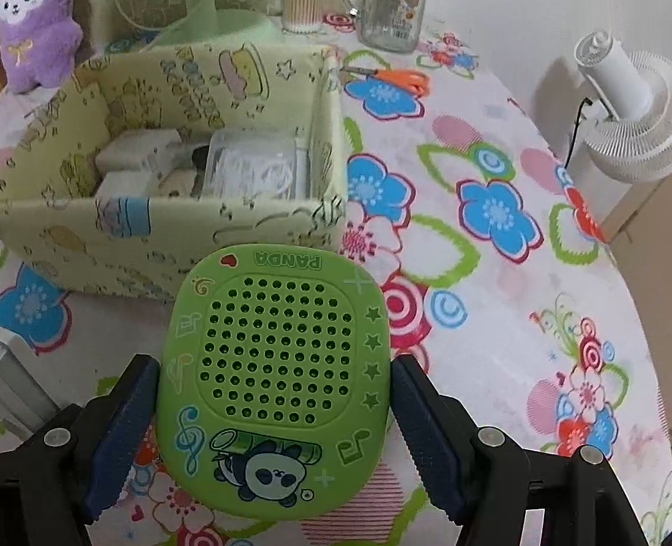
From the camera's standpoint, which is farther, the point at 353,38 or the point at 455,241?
the point at 353,38

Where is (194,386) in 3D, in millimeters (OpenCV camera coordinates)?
(-42, 35, 106)

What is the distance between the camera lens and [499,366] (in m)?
0.228

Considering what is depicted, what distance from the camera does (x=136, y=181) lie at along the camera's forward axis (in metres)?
0.221

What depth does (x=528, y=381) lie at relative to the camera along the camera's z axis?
22.4 cm

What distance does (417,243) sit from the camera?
268 millimetres

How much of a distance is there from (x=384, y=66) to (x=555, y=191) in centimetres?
23.7

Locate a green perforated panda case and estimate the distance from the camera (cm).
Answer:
(278, 371), 11.4 cm

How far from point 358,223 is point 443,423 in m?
0.202

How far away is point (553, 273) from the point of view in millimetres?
269

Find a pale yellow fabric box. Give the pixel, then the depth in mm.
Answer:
(168,218), 145 mm

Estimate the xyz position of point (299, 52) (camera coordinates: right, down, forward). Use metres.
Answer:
(-0.020, -0.151, 0.227)

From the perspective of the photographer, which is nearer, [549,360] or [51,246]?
[51,246]

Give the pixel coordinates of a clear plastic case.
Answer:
(253, 169)

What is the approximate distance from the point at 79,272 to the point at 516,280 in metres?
0.298

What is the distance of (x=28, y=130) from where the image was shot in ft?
0.544

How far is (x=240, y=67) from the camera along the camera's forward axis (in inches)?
9.11

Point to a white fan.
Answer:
[639,120]

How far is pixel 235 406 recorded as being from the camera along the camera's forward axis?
10.5 centimetres

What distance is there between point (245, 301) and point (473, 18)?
0.657 meters

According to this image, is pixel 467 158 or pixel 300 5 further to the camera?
pixel 300 5
